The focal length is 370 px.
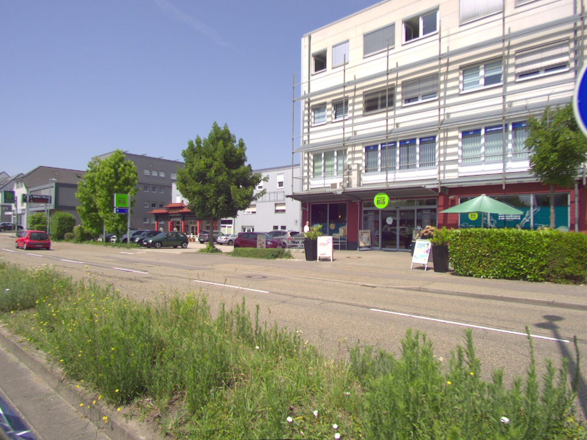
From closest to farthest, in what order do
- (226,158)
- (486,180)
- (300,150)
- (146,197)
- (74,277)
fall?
(74,277) < (486,180) < (226,158) < (300,150) < (146,197)

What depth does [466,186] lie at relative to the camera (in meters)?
18.0

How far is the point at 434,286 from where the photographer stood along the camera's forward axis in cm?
1043

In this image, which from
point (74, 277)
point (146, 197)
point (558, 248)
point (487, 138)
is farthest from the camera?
point (146, 197)

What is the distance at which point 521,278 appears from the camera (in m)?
11.4

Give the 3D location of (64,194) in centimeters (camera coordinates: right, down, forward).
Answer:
(-3353, -356, 5269)

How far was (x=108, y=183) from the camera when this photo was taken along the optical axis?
2866 cm

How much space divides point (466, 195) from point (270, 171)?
103 ft

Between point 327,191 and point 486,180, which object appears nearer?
point 486,180

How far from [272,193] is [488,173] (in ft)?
99.3

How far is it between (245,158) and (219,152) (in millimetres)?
1619

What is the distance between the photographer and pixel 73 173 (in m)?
75.8

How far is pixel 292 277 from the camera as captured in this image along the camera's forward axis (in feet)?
43.3

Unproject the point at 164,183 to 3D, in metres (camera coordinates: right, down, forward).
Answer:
(-24.19, -6.59, 67.93)

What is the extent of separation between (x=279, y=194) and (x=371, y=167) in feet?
77.3

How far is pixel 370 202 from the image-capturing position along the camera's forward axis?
21.5 meters

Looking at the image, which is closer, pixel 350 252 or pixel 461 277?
pixel 461 277

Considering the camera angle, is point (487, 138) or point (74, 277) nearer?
point (74, 277)

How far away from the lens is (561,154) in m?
11.2

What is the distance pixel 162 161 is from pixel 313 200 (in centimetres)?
5274

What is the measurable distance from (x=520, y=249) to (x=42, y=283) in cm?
1266

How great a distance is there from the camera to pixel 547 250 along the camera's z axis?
10826 mm

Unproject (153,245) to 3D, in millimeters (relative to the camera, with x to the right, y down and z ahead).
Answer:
(-11070, 1920, 28597)
